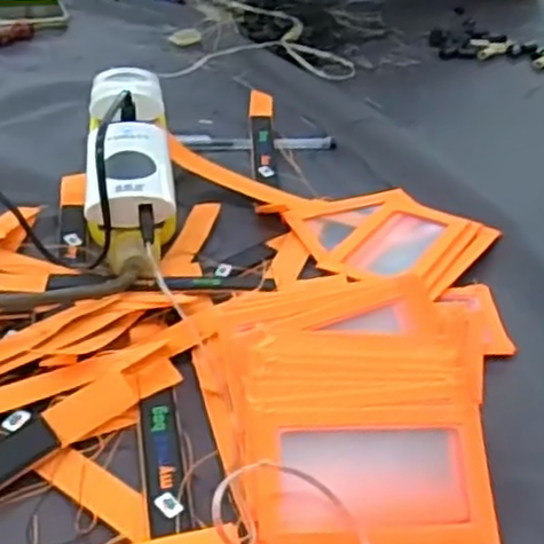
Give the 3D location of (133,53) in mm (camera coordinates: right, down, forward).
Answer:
(-143, -226, 803)

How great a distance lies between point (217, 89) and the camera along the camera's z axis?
732 mm

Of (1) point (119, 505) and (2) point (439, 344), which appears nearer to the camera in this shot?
(1) point (119, 505)

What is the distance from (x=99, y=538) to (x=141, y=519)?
0.019m

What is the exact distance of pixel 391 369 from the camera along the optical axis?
387 mm

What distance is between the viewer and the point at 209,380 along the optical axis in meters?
0.417

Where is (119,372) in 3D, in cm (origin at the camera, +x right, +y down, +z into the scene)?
(-7.8, 5.1, 40.4)

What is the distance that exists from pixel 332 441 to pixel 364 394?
2.7 cm

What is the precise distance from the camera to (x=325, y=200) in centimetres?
57.2

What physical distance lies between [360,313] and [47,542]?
0.186 m

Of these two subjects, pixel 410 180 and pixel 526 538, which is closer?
pixel 526 538

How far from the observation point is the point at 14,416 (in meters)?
0.381

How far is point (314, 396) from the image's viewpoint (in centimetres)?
37.3

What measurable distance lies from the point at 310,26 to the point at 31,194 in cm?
41.9

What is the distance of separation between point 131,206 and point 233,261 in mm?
80

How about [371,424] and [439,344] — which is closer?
[371,424]

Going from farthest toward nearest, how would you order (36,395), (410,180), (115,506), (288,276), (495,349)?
(410,180), (288,276), (495,349), (36,395), (115,506)

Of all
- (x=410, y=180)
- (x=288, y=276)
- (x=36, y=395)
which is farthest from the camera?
(x=410, y=180)

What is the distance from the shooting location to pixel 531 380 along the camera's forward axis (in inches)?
17.28

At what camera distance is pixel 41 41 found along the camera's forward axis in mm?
818

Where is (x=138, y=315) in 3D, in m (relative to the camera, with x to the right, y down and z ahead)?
(-0.075, 0.024, 0.445)

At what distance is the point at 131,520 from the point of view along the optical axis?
34.6 cm

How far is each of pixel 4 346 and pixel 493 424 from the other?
26.1cm
